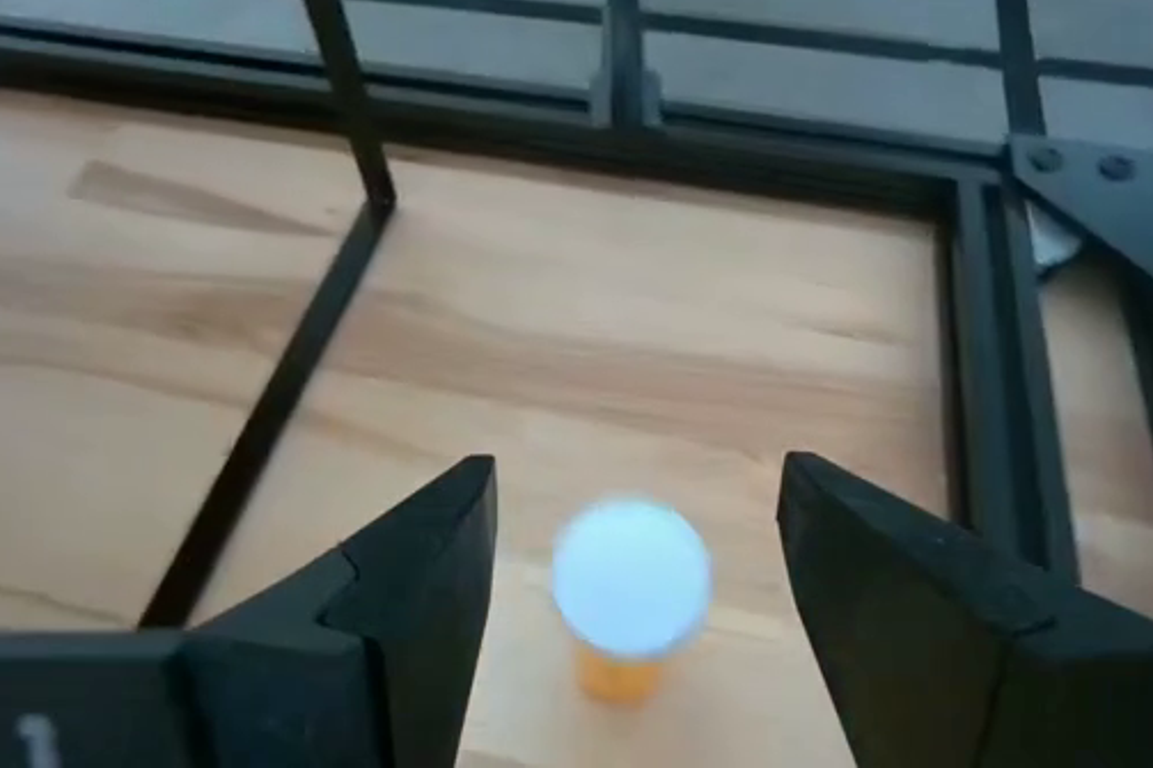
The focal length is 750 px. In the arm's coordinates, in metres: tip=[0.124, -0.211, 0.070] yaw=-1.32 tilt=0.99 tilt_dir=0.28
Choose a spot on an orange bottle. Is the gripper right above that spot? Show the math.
Orange bottle: pixel (626, 597)
Going straight down, the gripper lands at: (639, 546)
Error right in the picture ≈ -0.002 m
Error up in the picture ≈ -0.008 m
Picture right, in the arm's axes = (cos(yaw), sin(yaw)) = (cos(-1.32), sin(-1.32)) = (0.248, -0.969)
Picture up, in the arm's axes = (-sin(yaw), cos(yaw)) = (0.969, 0.248)
Move = error right × picture right + error up × picture up = -0.002 × (0.248, -0.969) + (-0.008) × (0.969, 0.248) = (-0.008, 0.000) m
Goal = tip + move = (0.124, -0.211) + (-0.008, 0.000) = (0.116, -0.211) m
Distance to move = √((-0.008)² + 0.000²) = 0.008 m
Lined up (within 0.02 m)? 0.008 < 0.02, so yes
